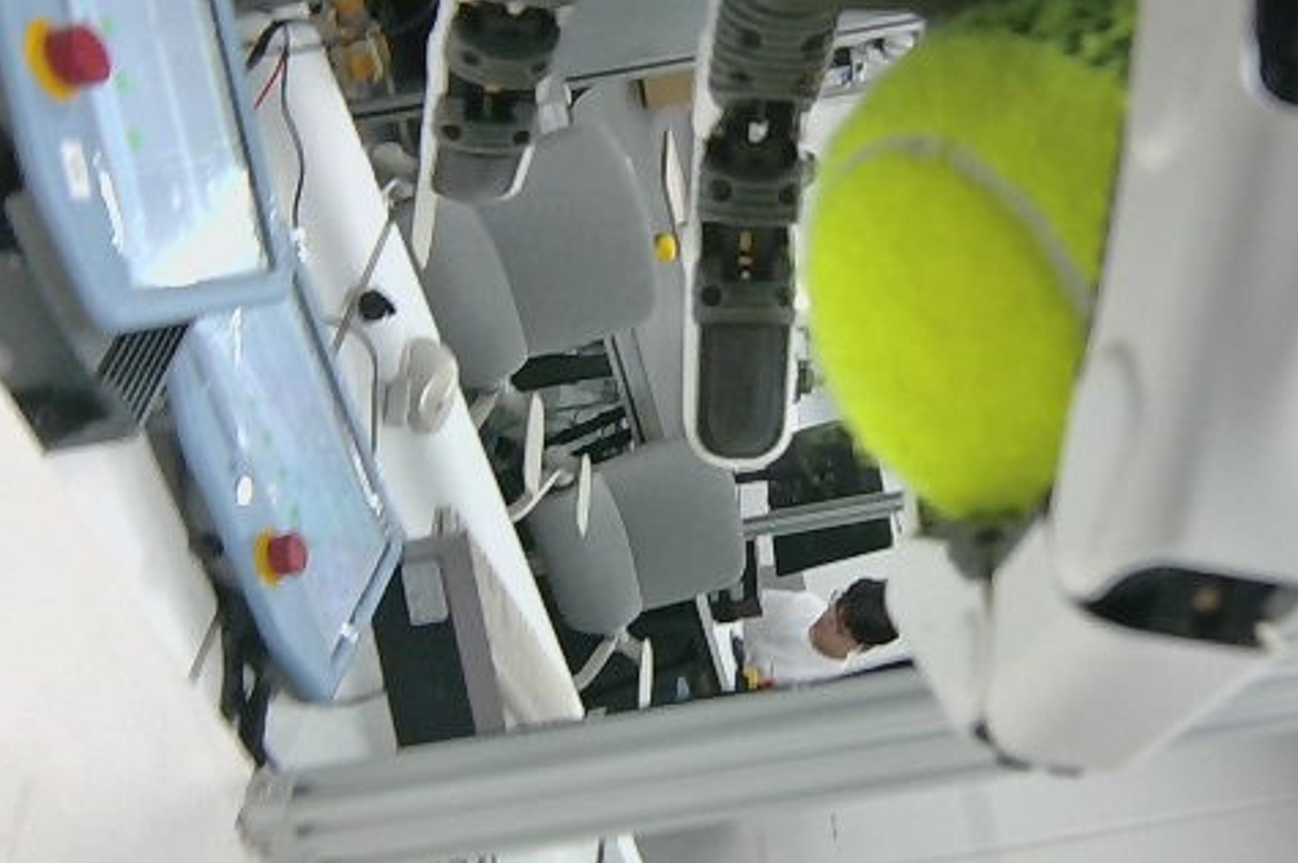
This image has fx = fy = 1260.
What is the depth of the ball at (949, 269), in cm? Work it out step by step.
Physical size ≈ 4.4 cm
Opposite edges: (915, 497), (990, 3)
Size in pixels = √((990 - 915)² + (497 - 3)²) = 500 px
Depth = focal length · physical size / size in pixels = 1260 · 4.4 / 500 = 11.1 cm
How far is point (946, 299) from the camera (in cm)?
10.4
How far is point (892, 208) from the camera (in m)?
0.106
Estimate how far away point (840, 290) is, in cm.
11.1
